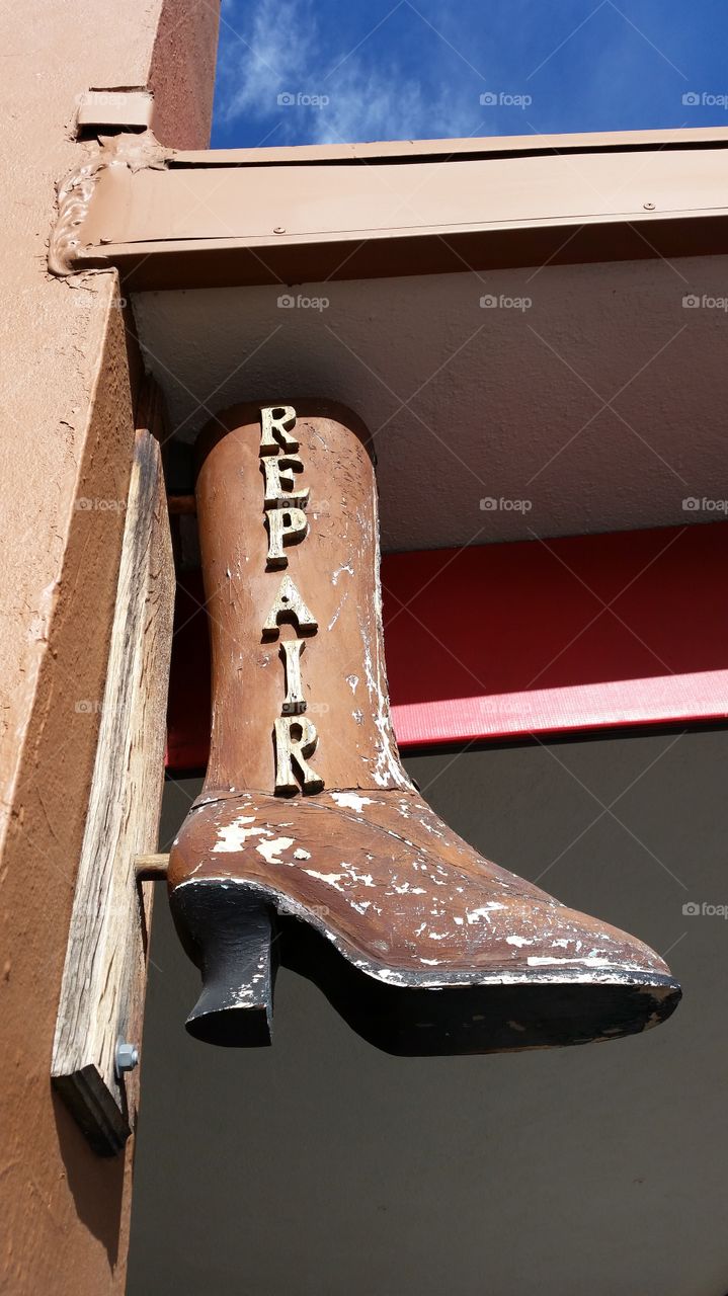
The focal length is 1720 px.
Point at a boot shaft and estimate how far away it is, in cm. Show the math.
Location: (293, 601)
Endpoints: (281, 403), (309, 792)
Size in pixels = √((309 - 281)² + (792 - 403)²) = 390 px
True size ≈ 41.7 cm
Distance from the camera = focal length · true size / size in pixels = 1720 · 41.7 / 390 = 183.9 cm
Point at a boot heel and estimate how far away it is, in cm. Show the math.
Location: (228, 962)
Endpoints: (214, 882), (244, 1047)
Size in pixels = √((244 - 214)² + (1047 - 882)²) = 168 px
True size ≈ 14.7 cm
Distance from the camera = focal length · true size / size in pixels = 1720 · 14.7 / 168 = 150.5 cm
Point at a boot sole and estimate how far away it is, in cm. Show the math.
Location: (389, 994)
Endpoints: (186, 948), (661, 1022)
Size in pixels = √((661 - 186)² + (1022 - 948)²) = 481 px
True size ≈ 41.6 cm
Distance from the camera = focal length · true size / size in pixels = 1720 · 41.6 / 481 = 148.8 cm
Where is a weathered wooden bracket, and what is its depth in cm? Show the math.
Location: (119, 824)
Endpoints: (93, 1146), (156, 440)
Size in pixels = √((156 - 93)² + (1146 - 440)²) = 709 px
True size ≈ 68.2 cm
Distance from the camera = focal length · true size / size in pixels = 1720 · 68.2 / 709 = 165.4 cm
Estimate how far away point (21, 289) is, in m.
1.880
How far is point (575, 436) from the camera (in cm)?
215.3
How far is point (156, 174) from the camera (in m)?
1.990
